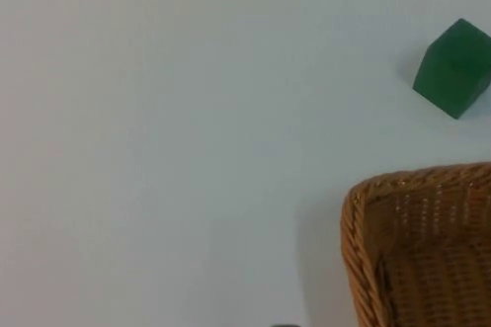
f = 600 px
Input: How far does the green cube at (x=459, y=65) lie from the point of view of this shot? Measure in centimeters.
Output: Around 48cm.
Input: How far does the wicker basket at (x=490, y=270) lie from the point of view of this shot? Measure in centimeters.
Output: Around 43cm.
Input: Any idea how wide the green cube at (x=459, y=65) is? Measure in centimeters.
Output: Looks like 6cm.
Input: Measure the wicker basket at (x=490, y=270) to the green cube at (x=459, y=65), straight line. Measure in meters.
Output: About 0.16m apart.
